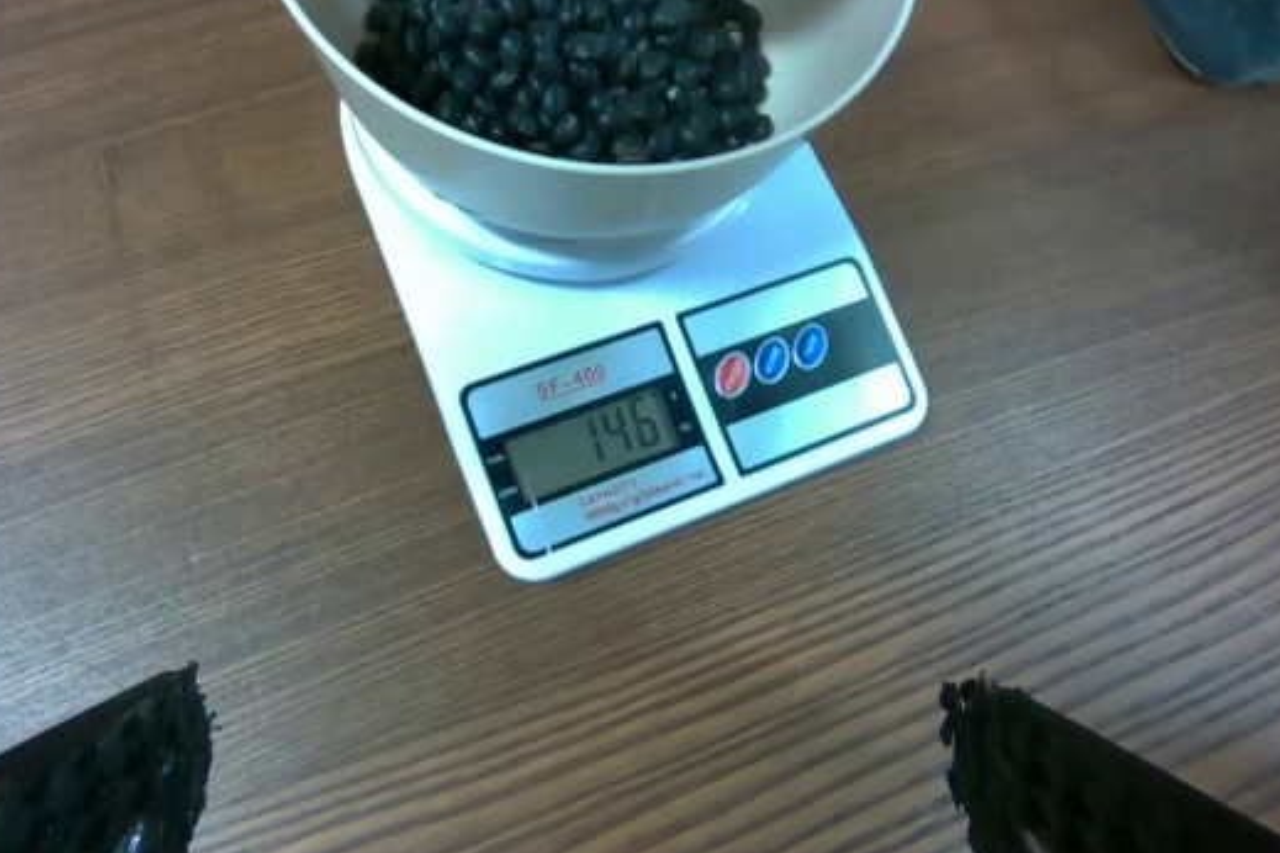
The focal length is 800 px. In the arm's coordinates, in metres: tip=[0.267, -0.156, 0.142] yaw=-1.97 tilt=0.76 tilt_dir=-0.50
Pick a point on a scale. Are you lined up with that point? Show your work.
Scale: at (669, 415)
Where the gripper would land if lowered straight down: (546, 698)
Error right in the image ≈ 0.035 m
Error up in the image ≈ 0.085 m
Image right, in the arm's axes = (cos(yaw), sin(yaw)) = (cos(-1.97), sin(-1.97)) = (-0.389, -0.921)
Image up, in the arm's axes = (-sin(yaw), cos(yaw)) = (0.921, -0.389)
Move = error right · image right + error up · image up = 0.035 · (-0.389, -0.921) + 0.085 · (0.921, -0.389) = (0.065, -0.065) m
Target = tip + move = (0.267, -0.156) + (0.065, -0.065) = (0.332, -0.221) m
Length of the move = √(0.065² + (-0.065)²) = 0.092 m
Lined up (within 0.02 m)? 0.092 ≥ 0.02, so no
